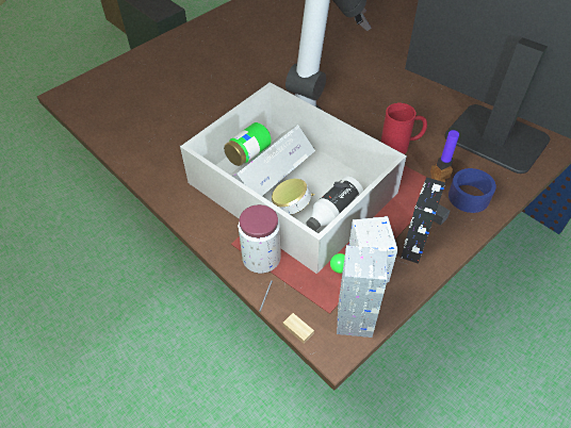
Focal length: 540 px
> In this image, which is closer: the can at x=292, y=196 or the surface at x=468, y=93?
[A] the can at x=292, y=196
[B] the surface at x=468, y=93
[A]
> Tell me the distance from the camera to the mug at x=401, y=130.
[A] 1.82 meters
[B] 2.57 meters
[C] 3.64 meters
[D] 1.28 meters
[D]
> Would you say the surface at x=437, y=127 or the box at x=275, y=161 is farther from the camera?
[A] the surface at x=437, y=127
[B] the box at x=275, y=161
[A]
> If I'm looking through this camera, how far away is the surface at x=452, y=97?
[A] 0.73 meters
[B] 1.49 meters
[B]
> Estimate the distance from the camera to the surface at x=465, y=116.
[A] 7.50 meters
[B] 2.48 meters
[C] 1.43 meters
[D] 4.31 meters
[C]
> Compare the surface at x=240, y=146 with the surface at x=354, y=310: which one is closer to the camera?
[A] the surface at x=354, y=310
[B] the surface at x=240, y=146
[A]
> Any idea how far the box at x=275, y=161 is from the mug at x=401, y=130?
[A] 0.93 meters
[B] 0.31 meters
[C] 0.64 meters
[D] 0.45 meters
[B]
